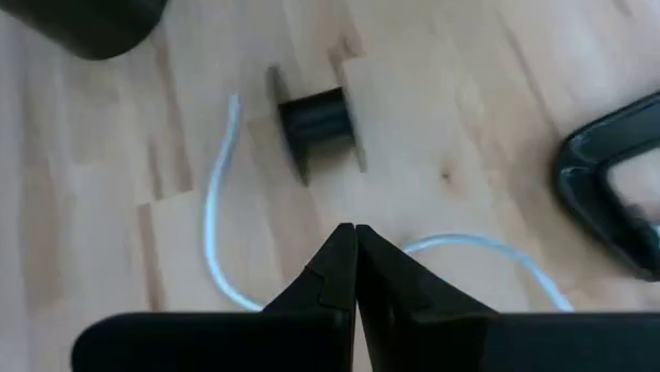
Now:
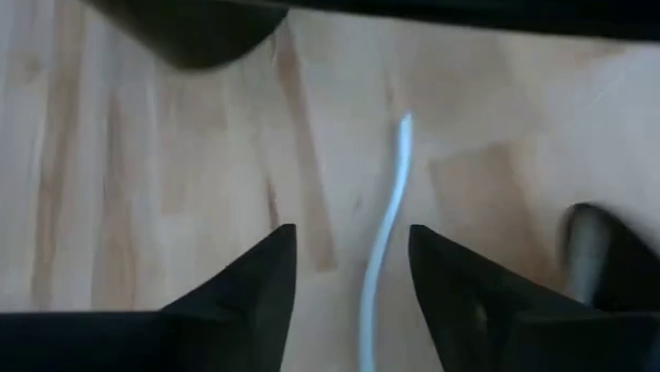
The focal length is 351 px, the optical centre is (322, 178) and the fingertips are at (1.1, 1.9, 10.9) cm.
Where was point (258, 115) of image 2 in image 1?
[141, 92]
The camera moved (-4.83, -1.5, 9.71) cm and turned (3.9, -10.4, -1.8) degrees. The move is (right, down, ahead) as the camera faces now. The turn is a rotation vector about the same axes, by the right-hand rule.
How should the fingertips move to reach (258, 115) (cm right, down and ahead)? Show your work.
Match in image 1: (141, 92)
Lens distortion: small, but there's too little parallax to triangulate reliably
Depth by eye ≈ 17.2 cm
Right of the camera = (x − centre x) × depth ÷ focal length = (258 − 322) × 17.2 ÷ 351 = -3.1 cm
Down from the camera = (y − centre y) × depth ÷ focal length = (115 − 178) × 17.2 ÷ 351 = -3.1 cm
Offset = (right, down, depth) − fingertips = (-3.1, -3.1, 17.2) − (1.1, 1.9, 10.9) = (-4.2, -5.0, 6.3) cm
Would closing now pinch that exact spot? no
